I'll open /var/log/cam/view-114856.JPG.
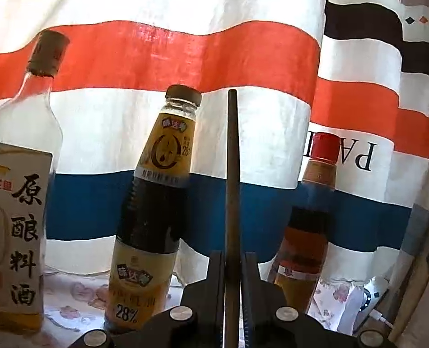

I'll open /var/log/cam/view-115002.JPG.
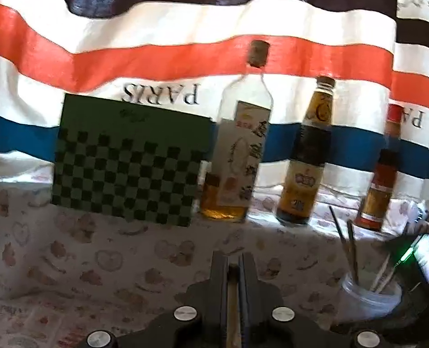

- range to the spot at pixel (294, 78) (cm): 41
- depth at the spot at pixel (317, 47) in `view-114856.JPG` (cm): 23
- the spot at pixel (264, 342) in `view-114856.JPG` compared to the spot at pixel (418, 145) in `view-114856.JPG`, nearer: spot at pixel (264, 342) in `view-114856.JPG`
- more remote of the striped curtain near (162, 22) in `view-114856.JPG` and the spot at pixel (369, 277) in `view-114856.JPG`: spot at pixel (369, 277) in `view-114856.JPG`
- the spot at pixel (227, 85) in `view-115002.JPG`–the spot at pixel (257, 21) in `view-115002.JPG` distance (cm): 12
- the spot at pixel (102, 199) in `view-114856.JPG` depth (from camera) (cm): 24
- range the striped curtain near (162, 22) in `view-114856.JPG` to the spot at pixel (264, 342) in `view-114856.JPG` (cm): 27
